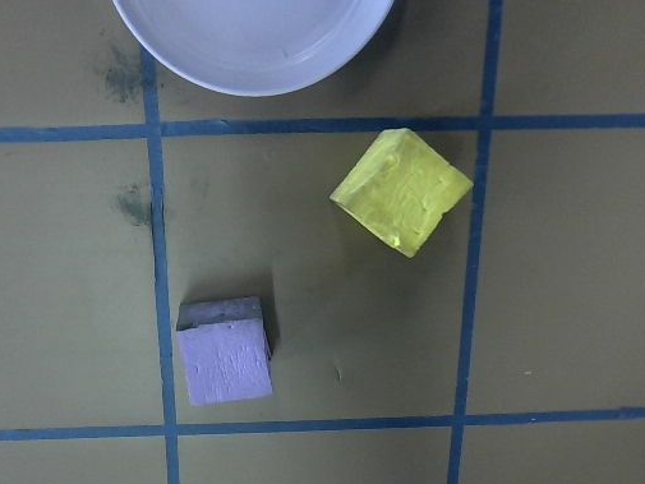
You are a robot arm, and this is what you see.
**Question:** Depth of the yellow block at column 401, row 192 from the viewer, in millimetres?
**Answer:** 381 mm

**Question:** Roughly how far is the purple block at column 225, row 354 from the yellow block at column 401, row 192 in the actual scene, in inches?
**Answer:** 6.2 in

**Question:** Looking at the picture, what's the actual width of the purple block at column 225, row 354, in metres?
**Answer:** 0.061 m

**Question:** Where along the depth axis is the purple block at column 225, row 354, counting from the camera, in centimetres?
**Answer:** 40.6 cm

